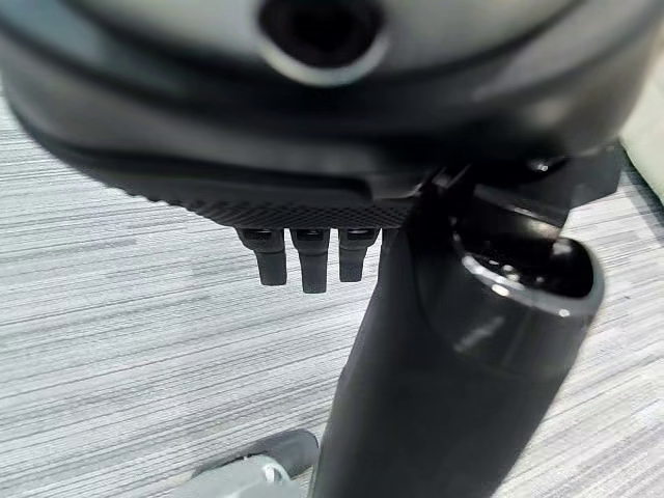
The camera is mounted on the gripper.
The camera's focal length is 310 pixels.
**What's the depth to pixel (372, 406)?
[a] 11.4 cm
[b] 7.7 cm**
[b]

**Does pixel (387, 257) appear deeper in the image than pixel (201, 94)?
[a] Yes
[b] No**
[a]

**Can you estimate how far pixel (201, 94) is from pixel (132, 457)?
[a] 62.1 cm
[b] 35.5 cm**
[a]

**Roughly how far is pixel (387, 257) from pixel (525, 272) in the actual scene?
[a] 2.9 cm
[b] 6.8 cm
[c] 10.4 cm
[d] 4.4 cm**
[a]

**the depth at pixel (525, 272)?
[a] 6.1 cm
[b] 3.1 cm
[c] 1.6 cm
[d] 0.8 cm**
[a]

